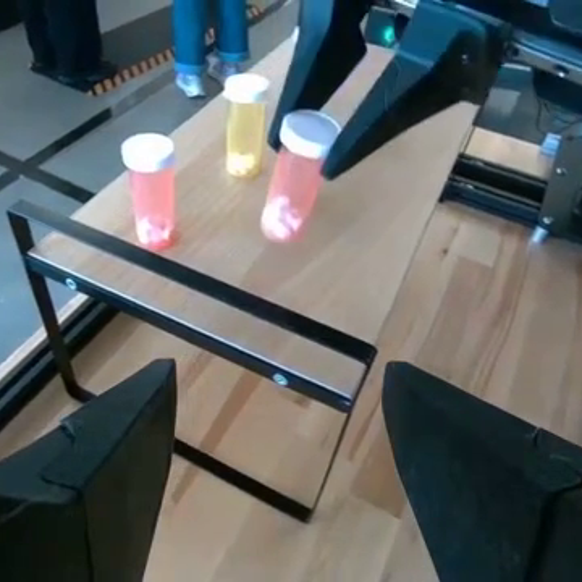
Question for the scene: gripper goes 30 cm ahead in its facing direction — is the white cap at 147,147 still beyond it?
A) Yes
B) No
B
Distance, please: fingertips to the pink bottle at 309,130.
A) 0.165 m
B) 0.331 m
A
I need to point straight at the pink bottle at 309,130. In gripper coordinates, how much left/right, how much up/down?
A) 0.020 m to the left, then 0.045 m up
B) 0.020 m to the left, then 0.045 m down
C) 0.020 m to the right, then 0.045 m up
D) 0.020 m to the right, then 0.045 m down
C
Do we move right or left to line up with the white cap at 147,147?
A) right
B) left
B
